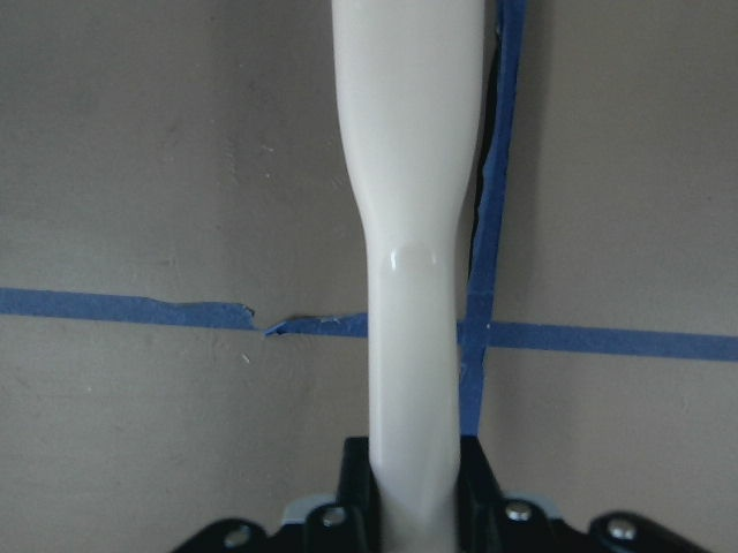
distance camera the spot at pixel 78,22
17.9 centimeters.
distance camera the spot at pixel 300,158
18.8 centimeters.
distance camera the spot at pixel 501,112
18.4 centimeters.
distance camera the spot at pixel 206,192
19.0 centimeters.
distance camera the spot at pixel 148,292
19.6 centimeters.
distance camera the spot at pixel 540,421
20.5 centimeters.
